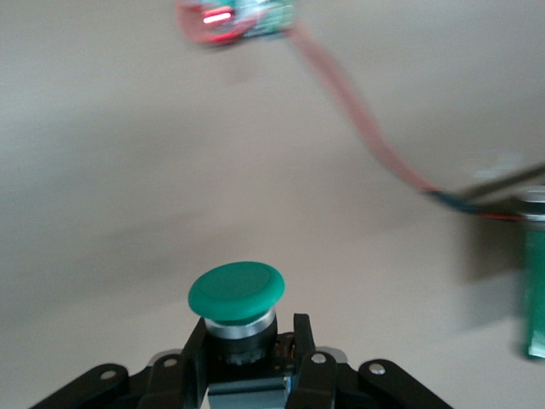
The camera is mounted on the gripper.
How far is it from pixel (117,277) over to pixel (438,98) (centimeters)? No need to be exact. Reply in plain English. Going straight from pixel (117,277) to pixel (438,98) covers 32 cm.
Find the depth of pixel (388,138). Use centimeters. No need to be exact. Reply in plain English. Looking through the camera, pixel (388,138) is about 28 cm away.
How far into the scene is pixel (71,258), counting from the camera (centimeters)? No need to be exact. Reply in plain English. From the lens, pixel (71,258) is about 28 cm away.
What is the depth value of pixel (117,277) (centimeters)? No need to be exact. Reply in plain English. The distance from the camera to pixel (117,277) is 29 cm.
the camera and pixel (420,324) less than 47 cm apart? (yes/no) Yes
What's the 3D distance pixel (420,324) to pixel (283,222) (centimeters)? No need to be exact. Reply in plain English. A straight line from pixel (420,324) to pixel (283,222) would be 21 cm long.
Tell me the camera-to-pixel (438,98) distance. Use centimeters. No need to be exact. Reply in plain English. Relative to the camera, pixel (438,98) sits at a depth of 27 cm.
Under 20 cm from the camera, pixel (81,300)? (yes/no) No
